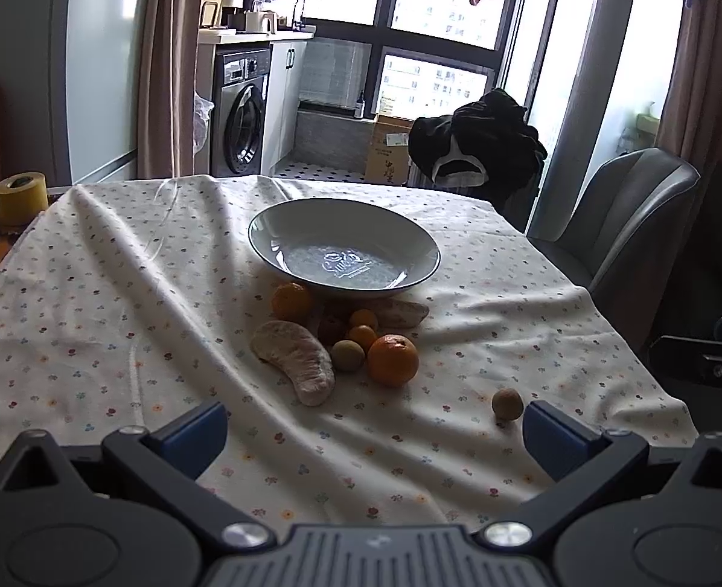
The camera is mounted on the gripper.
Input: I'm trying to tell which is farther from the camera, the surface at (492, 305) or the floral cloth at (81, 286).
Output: That's the surface at (492, 305).
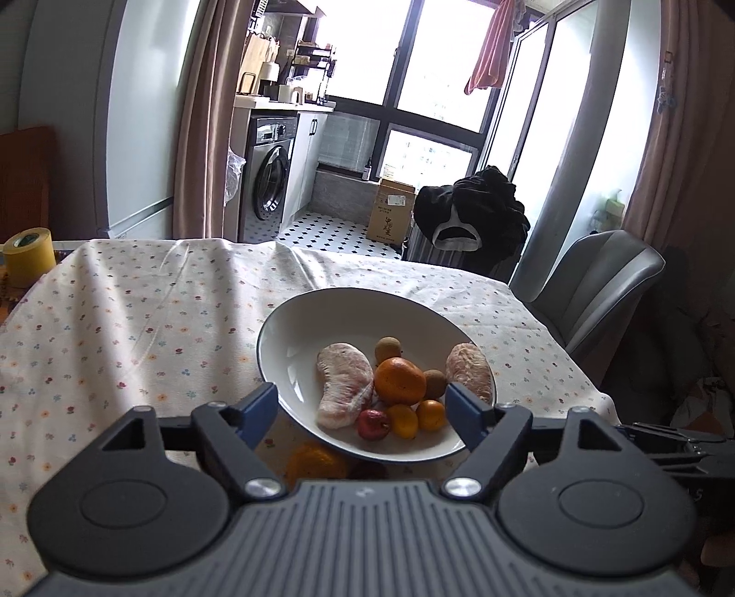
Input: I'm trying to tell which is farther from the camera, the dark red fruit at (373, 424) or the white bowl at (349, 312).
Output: That's the white bowl.
